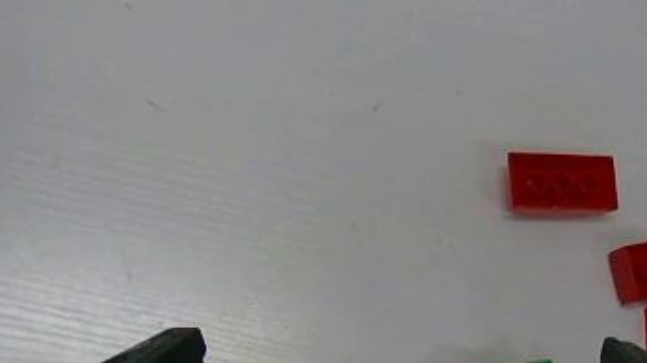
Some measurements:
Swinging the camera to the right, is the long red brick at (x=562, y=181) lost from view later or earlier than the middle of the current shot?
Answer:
Later
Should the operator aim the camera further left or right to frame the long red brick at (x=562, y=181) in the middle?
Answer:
Right
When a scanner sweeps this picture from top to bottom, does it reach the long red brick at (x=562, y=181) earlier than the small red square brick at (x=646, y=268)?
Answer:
Yes
